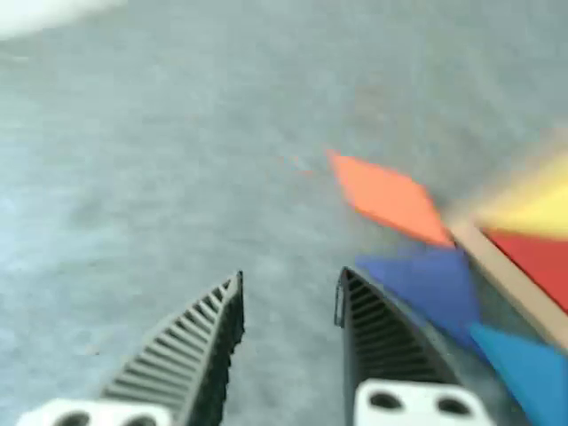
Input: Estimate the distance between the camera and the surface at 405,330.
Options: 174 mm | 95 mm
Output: 95 mm
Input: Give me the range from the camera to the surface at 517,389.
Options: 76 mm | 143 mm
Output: 143 mm
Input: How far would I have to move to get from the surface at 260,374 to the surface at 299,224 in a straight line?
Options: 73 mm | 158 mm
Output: 73 mm
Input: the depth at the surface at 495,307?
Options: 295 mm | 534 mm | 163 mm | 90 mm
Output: 163 mm
